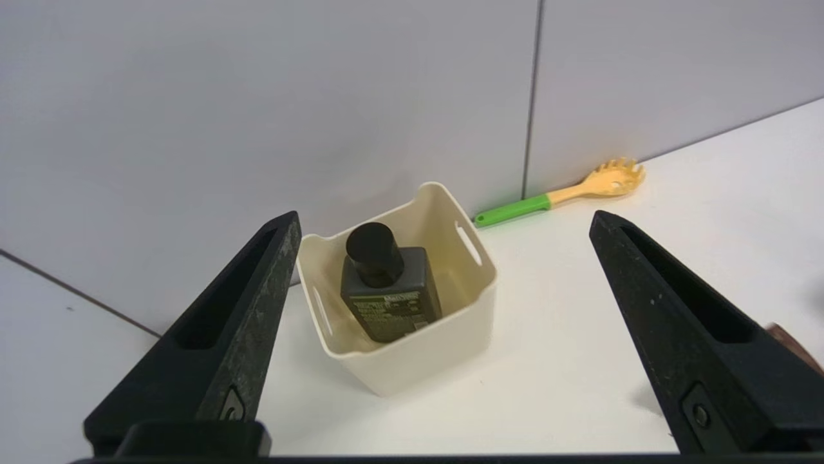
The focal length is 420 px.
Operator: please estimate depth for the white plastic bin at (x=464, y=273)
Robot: Roughly 35.5 cm from the viewpoint.
